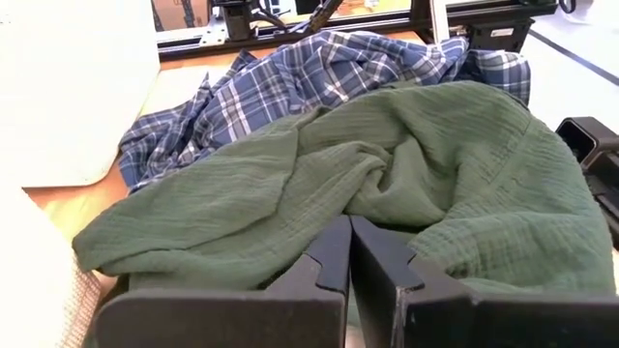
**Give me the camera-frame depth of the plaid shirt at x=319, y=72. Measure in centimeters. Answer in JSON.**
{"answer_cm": 35.7}

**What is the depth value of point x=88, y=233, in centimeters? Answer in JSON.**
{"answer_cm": 22.2}

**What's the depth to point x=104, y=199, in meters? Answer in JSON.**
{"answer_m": 0.355}

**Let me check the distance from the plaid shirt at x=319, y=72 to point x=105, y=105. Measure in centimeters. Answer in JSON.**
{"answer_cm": 25.5}

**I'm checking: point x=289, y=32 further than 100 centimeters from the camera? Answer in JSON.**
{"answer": false}

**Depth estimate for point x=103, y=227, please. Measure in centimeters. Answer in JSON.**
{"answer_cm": 22.3}

